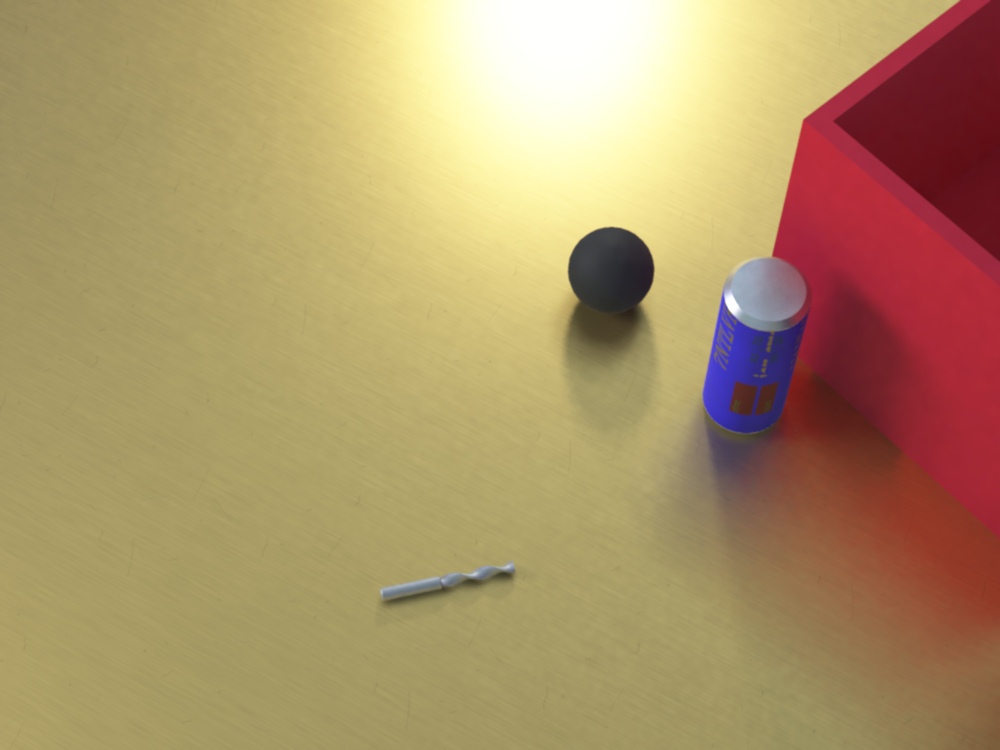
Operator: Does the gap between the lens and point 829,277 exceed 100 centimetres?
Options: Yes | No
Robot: Yes
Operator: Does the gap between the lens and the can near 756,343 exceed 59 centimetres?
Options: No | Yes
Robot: Yes
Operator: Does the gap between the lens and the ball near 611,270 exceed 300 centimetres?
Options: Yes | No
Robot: No
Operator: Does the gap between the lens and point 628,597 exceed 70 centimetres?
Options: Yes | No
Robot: Yes
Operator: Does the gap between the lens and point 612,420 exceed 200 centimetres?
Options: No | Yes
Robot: No
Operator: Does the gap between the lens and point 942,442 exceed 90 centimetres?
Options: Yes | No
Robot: Yes
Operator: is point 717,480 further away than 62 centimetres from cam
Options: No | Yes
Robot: Yes
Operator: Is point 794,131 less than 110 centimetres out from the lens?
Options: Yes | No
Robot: No
